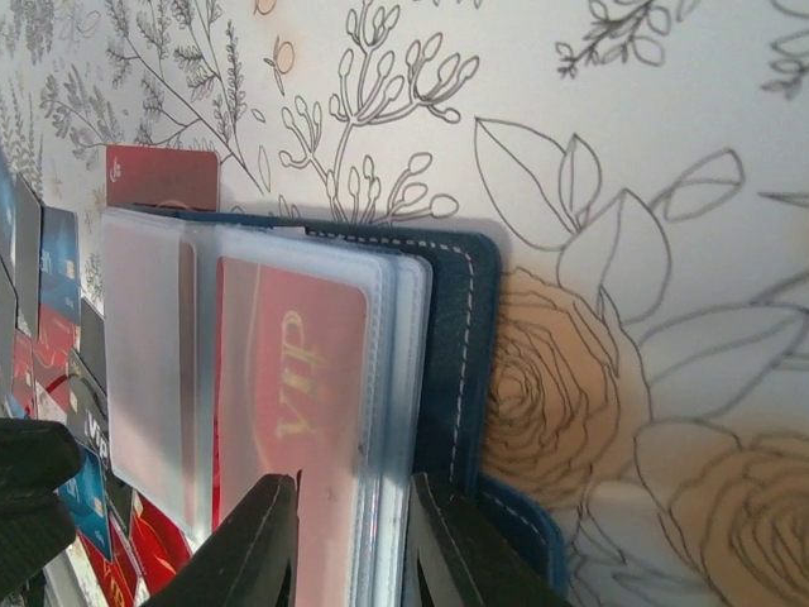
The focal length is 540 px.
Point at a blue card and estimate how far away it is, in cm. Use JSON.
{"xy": [58, 259], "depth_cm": 27.0}
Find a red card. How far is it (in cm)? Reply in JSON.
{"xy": [156, 176], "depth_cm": 17.8}
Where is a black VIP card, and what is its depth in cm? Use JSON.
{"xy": [29, 208], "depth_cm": 29.9}
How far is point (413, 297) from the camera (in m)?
0.093
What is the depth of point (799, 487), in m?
0.063
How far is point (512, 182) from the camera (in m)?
0.086
